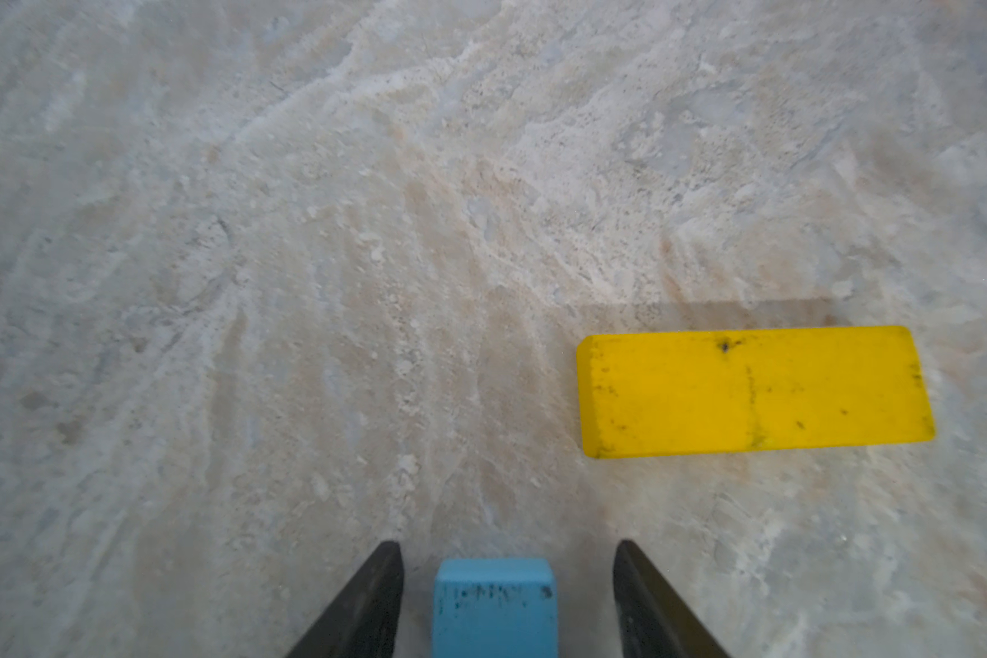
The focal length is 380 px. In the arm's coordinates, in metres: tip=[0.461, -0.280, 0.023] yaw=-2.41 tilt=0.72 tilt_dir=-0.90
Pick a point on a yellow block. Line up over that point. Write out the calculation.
Yellow block: pixel (679, 393)
Spot straight below the gripper: (509, 555)
Error right in the picture ≈ 0.043 m
Error up in the picture ≈ 0.038 m
Picture right, in the arm's axes = (cos(yaw), sin(yaw)) = (cos(-2.41), sin(-2.41)) = (-0.744, -0.668)
Picture up, in the arm's axes = (-sin(yaw), cos(yaw)) = (0.668, -0.744)
Move = error right · picture right + error up · picture up = 0.043 · (-0.744, -0.668) + 0.038 · (0.668, -0.744) = (-0.007, -0.057) m
Goal = tip + move = (0.461, -0.280) + (-0.007, -0.057) = (0.454, -0.337) m
Length of the move = √((-0.007)² + (-0.057)²) = 0.057 m
Lined up before moving (within 0.02 m)? 0.057 ≥ 0.02, so no
